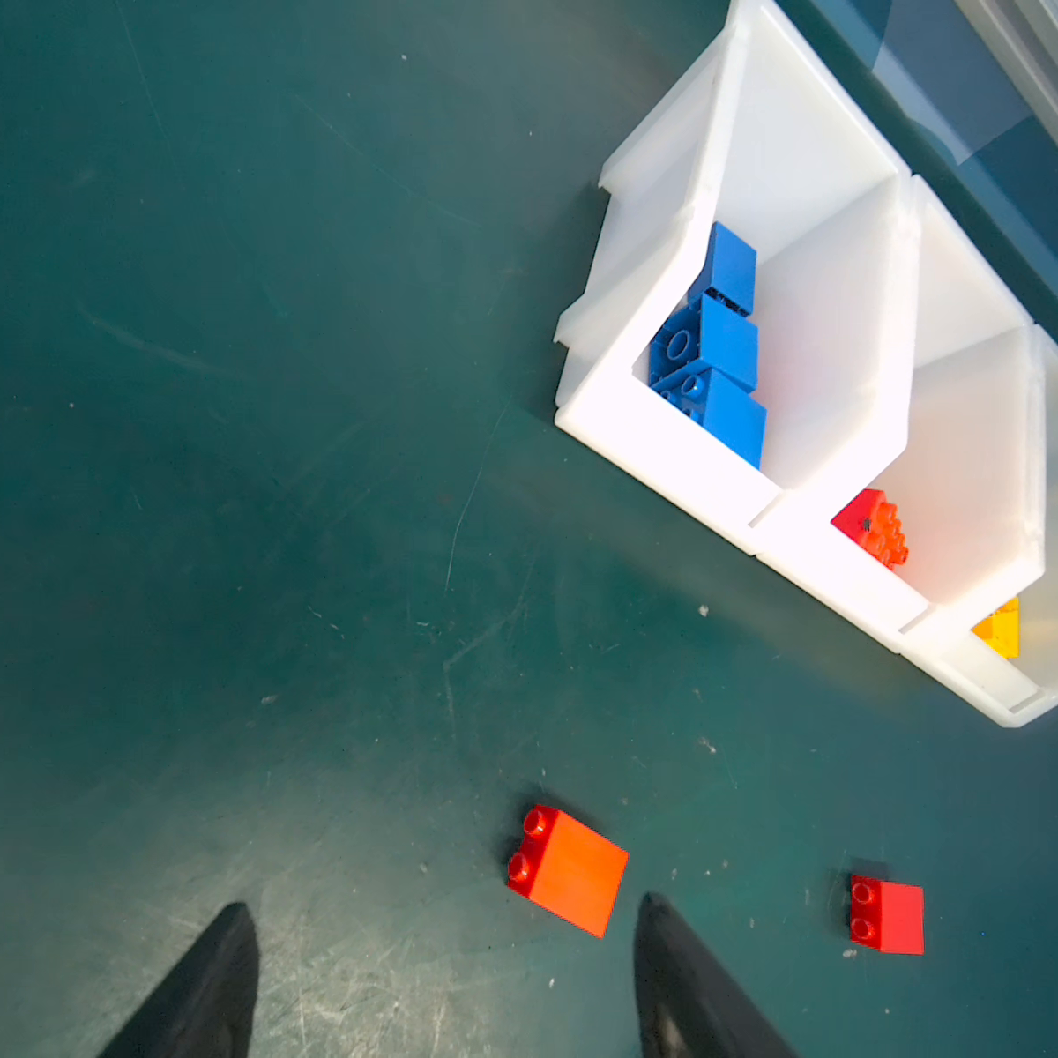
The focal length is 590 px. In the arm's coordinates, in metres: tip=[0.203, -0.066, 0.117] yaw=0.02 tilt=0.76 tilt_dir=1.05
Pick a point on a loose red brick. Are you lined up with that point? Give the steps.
Loose red brick: pixel (570, 871)
Where the gripper would land if it went straight down: (290, 788)
Error right in the picture ≈ 0.099 m
Error up in the picture ≈ -0.033 m
Picture right, in the arm's axes = (cos(yaw), sin(yaw)) = (cos(0.02), sin(0.02)) = (1.000, 0.020)
Picture up, in the arm's axes = (-sin(yaw), cos(yaw)) = (-0.020, 1.000)
Move = error right × picture right + error up × picture up = 0.099 × (1.000, 0.020) + (-0.033) × (-0.020, 1.000) = (0.100, -0.031) m
Target = tip + move = (0.203, -0.066) + (0.100, -0.031) = (0.303, -0.097) m
Length of the move = √(0.100² + (-0.031)²) = 0.105 m
Lined up (within 0.02 m)? 0.105 ≥ 0.02, so no
